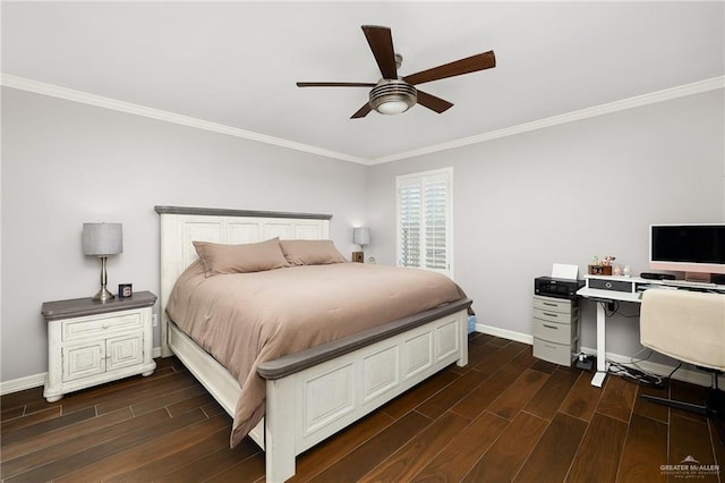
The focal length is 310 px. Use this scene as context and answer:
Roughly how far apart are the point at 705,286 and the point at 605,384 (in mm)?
1105

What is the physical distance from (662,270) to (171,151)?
199 inches

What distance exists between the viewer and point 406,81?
6.72ft

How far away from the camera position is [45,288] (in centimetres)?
272

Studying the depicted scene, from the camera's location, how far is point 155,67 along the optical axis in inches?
95.8

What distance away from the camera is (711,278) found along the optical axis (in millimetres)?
2557

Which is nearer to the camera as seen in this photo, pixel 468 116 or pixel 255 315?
pixel 255 315

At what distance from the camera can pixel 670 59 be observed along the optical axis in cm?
231

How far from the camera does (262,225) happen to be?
4.07 m

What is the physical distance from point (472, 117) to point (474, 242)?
161 cm

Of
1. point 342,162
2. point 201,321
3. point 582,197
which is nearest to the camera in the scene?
point 201,321

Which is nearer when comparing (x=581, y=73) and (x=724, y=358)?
(x=724, y=358)

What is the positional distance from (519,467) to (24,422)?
331cm

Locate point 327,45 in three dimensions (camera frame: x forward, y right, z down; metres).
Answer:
(2.14, -0.24, -1.36)

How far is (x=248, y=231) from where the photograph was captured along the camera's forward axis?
12.9 feet

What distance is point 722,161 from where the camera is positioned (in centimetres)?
261

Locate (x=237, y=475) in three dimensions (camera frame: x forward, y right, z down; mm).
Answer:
(1704, -692, 1293)

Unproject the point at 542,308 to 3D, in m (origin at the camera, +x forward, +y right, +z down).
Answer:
(3.29, 1.92, 0.72)

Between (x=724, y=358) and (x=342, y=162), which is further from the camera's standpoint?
(x=342, y=162)

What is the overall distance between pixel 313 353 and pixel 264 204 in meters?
2.88

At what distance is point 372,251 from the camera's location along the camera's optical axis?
5512 millimetres

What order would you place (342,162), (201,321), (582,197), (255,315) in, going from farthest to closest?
(342,162) > (582,197) > (201,321) > (255,315)

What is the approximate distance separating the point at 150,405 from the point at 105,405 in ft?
1.12
